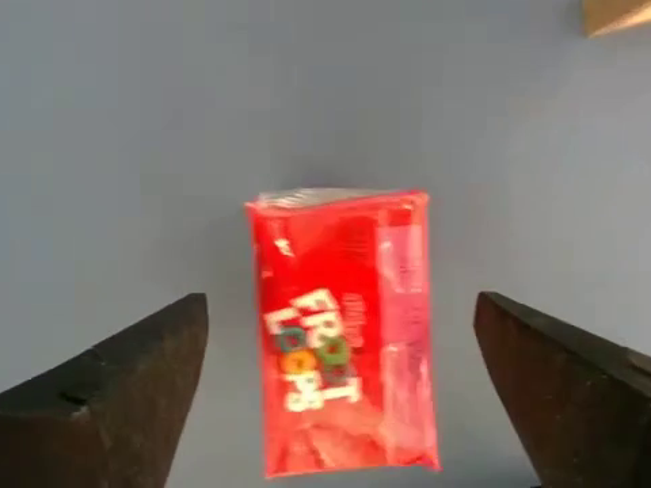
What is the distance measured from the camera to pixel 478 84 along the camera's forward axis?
0.728 feet

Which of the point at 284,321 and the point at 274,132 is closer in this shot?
the point at 284,321

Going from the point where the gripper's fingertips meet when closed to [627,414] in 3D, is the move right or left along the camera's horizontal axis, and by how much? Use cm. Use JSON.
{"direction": "right", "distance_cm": 3.8}

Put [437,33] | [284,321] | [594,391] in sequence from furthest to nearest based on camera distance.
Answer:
1. [437,33]
2. [284,321]
3. [594,391]

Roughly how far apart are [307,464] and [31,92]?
0.226 meters

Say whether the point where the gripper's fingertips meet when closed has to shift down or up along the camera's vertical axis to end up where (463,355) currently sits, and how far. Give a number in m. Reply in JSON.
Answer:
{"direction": "down", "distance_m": 0.042}

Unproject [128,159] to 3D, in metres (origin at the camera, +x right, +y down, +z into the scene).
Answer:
(-0.103, -0.044, 0.225)

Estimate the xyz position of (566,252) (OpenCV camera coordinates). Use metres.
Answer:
(0.126, 0.005, 0.234)

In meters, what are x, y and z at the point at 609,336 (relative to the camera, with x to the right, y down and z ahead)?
(0.152, 0.050, 0.240)

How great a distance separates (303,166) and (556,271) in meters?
0.145

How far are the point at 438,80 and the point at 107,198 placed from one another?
0.182m

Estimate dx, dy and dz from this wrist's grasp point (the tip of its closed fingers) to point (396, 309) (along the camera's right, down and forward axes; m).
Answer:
(0.012, -0.002, 0.002)

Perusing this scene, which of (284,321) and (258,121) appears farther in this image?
(258,121)

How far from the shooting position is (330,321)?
110 millimetres

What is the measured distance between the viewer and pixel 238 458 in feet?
0.812

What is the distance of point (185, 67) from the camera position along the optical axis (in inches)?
8.63

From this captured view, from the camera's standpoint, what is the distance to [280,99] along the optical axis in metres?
0.222

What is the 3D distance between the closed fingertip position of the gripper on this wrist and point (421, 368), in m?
0.024

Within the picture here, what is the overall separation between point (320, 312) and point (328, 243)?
0.018 meters

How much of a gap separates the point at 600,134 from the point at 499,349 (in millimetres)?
182

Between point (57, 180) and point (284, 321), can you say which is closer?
point (284, 321)

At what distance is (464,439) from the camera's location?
0.810 feet

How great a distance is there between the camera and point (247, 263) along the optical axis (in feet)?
0.764

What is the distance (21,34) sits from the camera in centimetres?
21.6

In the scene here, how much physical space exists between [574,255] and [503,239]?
0.038m

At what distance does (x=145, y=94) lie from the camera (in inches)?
8.69

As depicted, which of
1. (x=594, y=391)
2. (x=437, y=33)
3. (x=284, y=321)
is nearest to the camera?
(x=594, y=391)
